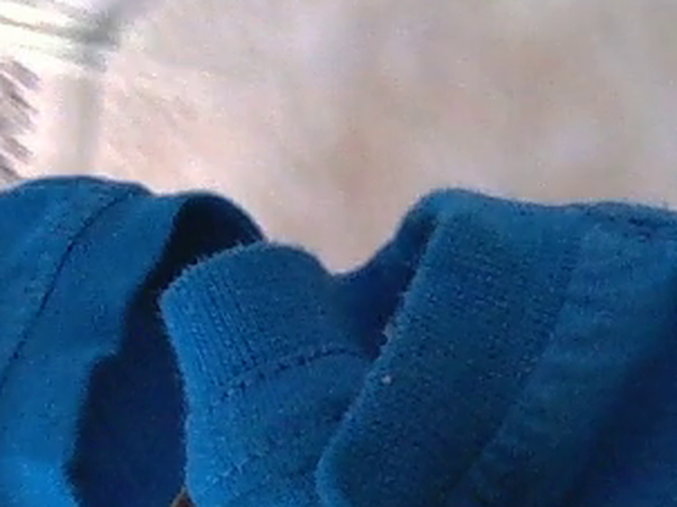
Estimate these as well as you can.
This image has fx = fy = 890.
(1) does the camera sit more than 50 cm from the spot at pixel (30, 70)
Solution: Yes
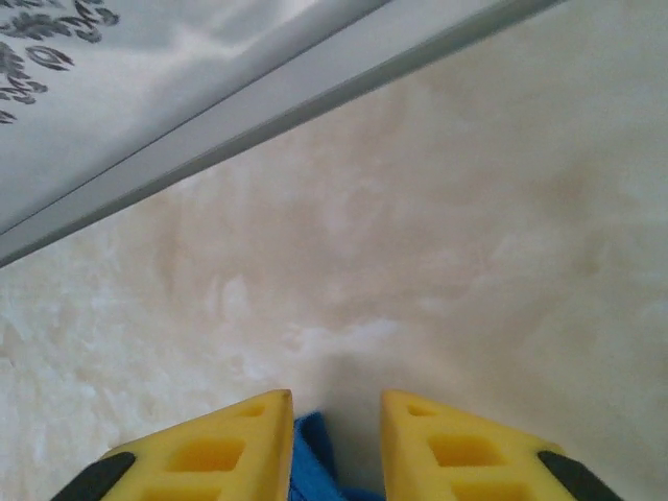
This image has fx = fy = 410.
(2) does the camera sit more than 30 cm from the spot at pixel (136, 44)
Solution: No
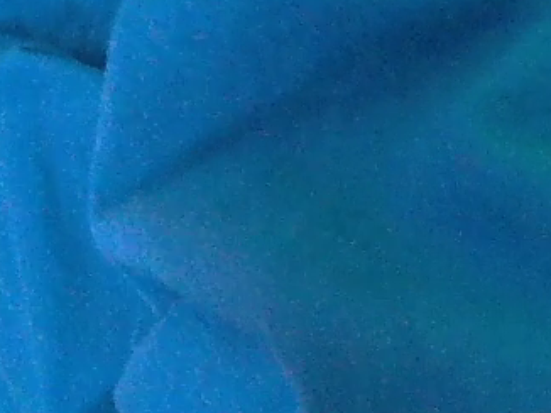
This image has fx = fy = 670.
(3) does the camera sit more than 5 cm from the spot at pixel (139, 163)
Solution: Yes
